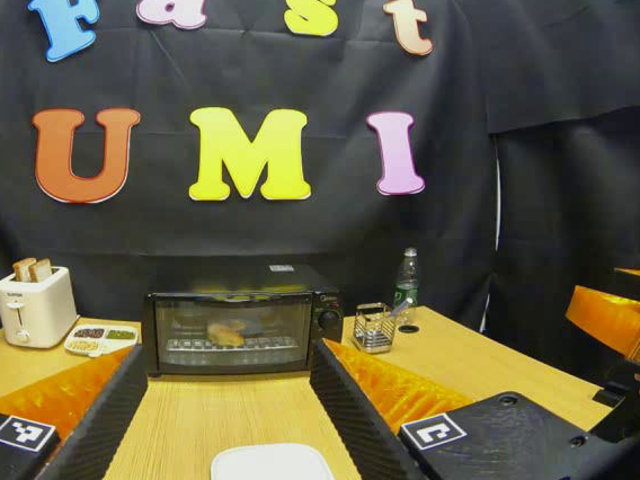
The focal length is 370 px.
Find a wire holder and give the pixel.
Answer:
(374, 327)

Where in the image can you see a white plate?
(275, 473)

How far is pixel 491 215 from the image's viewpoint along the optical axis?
3.850 ft

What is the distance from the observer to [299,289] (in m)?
0.599

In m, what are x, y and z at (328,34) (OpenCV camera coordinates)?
(0.065, -0.733, 0.982)

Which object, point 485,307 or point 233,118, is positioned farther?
point 485,307

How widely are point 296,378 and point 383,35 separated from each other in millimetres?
1128

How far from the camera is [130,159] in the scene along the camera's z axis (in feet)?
2.764

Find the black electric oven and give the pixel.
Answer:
(239, 331)

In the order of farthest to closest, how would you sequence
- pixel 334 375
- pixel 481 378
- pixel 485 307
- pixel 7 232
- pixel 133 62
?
pixel 485 307 → pixel 133 62 → pixel 7 232 → pixel 481 378 → pixel 334 375

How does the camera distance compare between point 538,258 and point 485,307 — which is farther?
point 485,307

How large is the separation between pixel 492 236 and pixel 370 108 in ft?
2.156

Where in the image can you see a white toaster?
(35, 305)

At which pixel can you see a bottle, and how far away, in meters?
[407,277], 0.861 meters

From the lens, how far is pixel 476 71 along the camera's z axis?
111.0 cm

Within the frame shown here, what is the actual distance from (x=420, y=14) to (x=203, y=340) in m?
1.307

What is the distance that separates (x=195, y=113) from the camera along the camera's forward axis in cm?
89.5

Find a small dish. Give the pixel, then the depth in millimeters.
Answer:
(100,338), 632 millimeters

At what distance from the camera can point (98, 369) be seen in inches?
4.35

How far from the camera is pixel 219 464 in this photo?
1.168ft

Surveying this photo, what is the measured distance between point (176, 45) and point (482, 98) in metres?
1.066

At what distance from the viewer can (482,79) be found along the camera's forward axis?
1.123m

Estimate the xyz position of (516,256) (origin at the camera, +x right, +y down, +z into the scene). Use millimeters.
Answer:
(680, 85, 1104)
